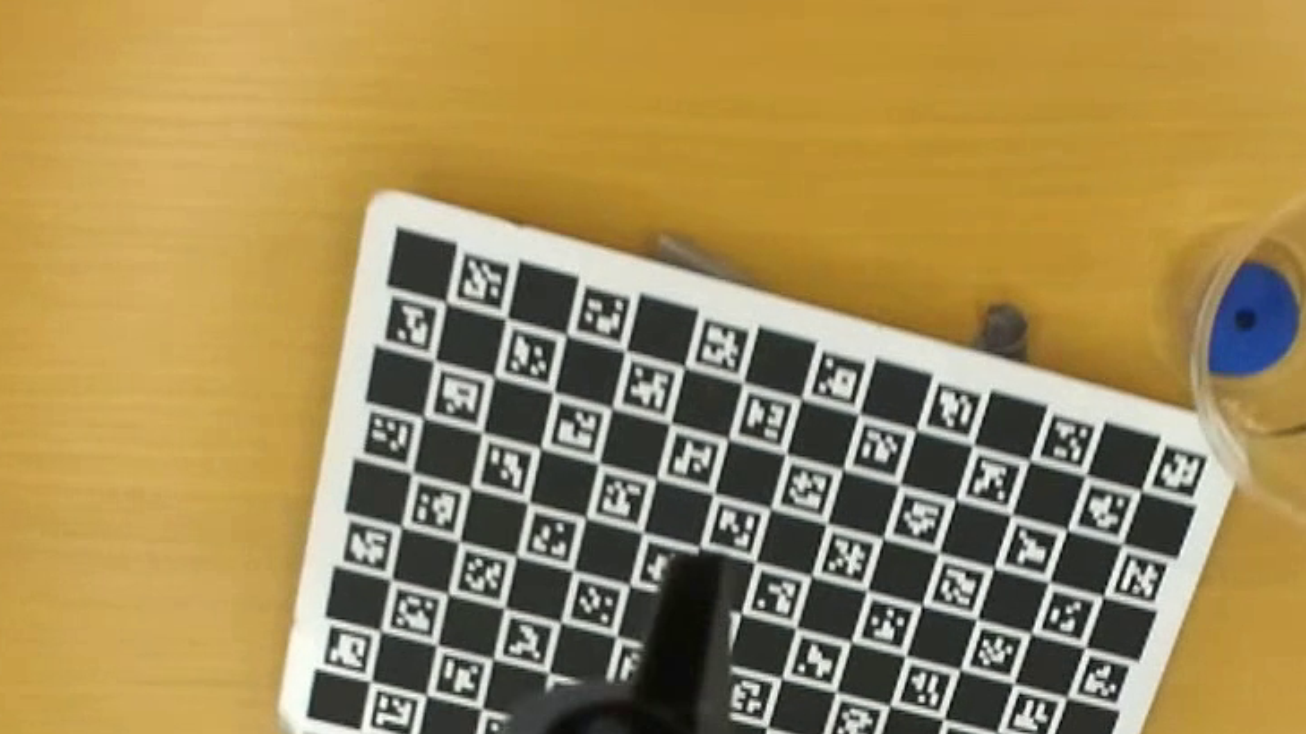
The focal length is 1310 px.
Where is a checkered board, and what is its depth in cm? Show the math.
Location: (606, 410)
Edges: (323, 459), (1169, 652)
Size in the image = sqrt((1169 - 323)^2 + (652 - 459)^2) = 868 px
Physical size ≈ 30.2 cm
Depth = focal length * physical size / size in the image = 1310 * 30.2 / 868 = 45.6 cm
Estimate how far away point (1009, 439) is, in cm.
44.7
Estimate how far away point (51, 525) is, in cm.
46.1
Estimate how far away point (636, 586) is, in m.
0.459
